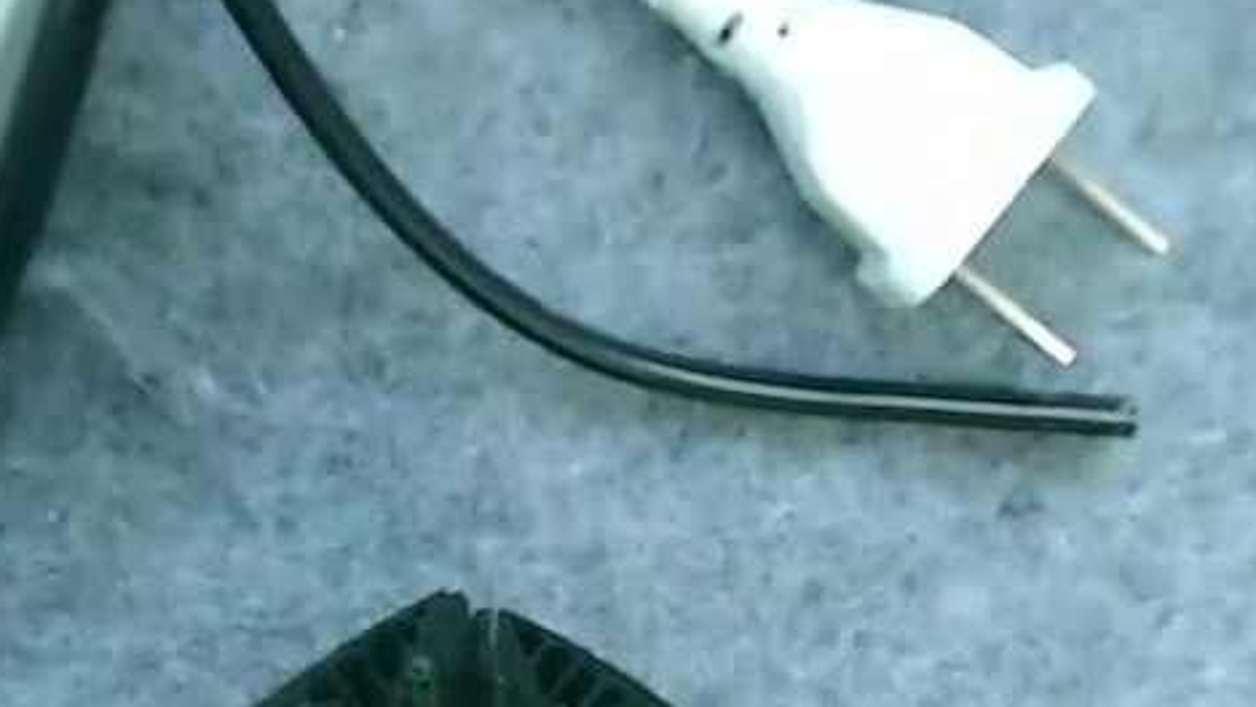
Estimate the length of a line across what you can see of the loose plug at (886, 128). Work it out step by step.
Physical span ≈ 2.2 cm
Edges: (840, 229), (938, 17)
Span in the image = √((938 − 840)² + (229 − 17)²) = 234 px
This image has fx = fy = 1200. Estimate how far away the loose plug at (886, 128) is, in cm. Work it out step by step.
Distance from the camera = focal length × physical span / span in the image = 1200 × 2.2 / 234 = 11.3 cm
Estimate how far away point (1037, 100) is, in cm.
11.4
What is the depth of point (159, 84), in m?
0.127
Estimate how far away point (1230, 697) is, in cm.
13.0
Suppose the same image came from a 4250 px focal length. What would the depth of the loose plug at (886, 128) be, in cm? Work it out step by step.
Distance from the camera = focal length × physical span / span in the image = 4250 × 2.2 / 234 = 40.0 cm
